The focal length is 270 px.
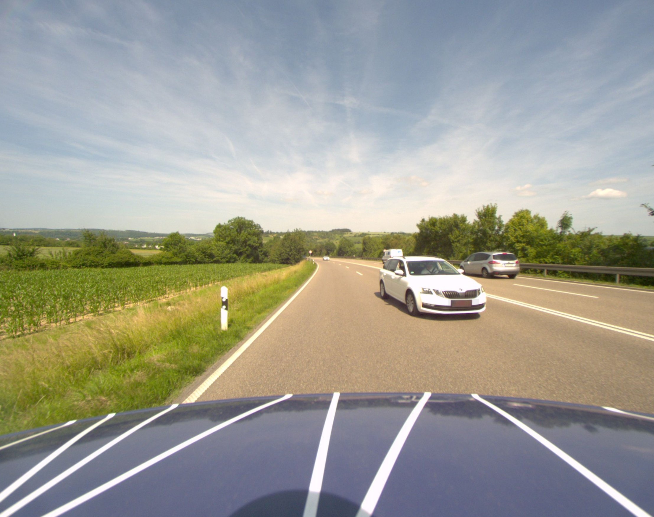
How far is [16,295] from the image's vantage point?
14.7 metres

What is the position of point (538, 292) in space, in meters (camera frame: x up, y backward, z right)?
(-1.39, -10.73, 8.70)

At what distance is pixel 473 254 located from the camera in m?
32.2

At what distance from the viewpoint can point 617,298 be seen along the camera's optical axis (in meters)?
9.07

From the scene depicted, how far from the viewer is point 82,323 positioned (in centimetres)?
1021

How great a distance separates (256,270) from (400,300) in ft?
105

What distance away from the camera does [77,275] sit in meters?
25.2

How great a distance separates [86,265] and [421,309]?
4249 cm

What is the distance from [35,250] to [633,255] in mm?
52313

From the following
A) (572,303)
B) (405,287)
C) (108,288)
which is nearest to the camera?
(405,287)

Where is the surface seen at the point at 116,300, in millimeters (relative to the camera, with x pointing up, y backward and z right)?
(-1955, -13069, -9852)

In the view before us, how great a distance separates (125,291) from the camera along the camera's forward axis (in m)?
15.5

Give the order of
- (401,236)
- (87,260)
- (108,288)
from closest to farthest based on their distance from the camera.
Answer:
(108,288), (87,260), (401,236)

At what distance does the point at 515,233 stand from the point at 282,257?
180 ft

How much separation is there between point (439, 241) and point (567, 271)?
86.9ft

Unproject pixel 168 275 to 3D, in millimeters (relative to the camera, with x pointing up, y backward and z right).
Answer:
(-1641, -26484, -15121)

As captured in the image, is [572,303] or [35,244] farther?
[35,244]

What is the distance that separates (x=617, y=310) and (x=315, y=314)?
27.6ft

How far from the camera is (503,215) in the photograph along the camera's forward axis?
26.4 m

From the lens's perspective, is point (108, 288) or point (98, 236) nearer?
point (108, 288)

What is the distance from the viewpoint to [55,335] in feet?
28.5

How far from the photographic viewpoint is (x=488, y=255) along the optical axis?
25.8 metres

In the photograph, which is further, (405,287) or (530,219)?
(530,219)
